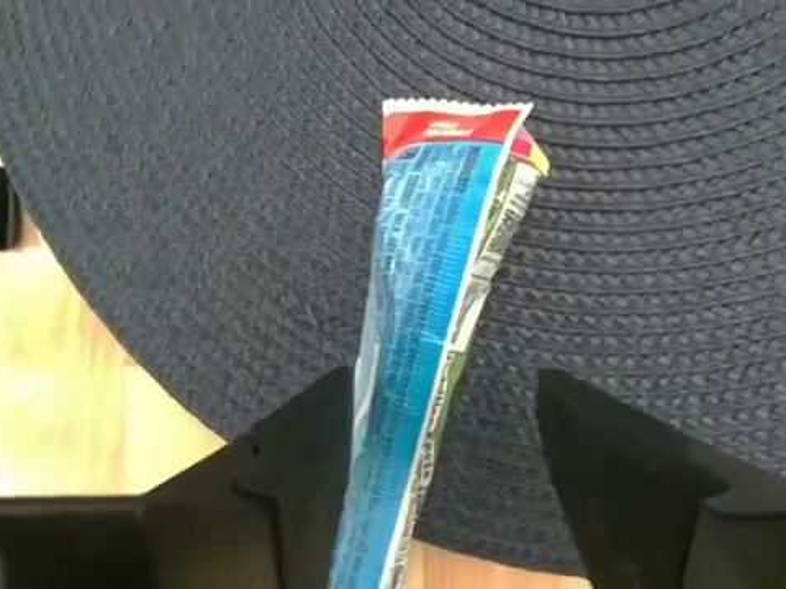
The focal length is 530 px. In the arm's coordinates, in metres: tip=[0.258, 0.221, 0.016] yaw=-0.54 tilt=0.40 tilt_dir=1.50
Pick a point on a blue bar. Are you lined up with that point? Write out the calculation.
Blue bar: at (420, 354)
Going straight down, the gripper lands at: (447, 388)
Offset right in the picture ≈ -0.005 m
Offset up in the picture ≈ 0.007 m
Picture right, in the arm's axes = (cos(yaw), sin(yaw)) = (cos(-0.54), sin(-0.54)) = (0.858, -0.514)
Picture up, in the arm's axes = (-sin(yaw), cos(yaw)) = (0.514, 0.858)
Move = offset right * picture right + offset up * picture up = -0.005 * (0.858, -0.514) + 0.007 * (0.514, 0.858) = (-0.001, 0.009) m
Goal = tip + move = (0.258, 0.221) + (-0.001, 0.009) = (0.257, 0.230) m
Length of the move = sqrt((-0.001)^2 + 0.009^2) = 0.009 m
Lined up (within 0.02 m)? 0.009 < 0.02, so yes
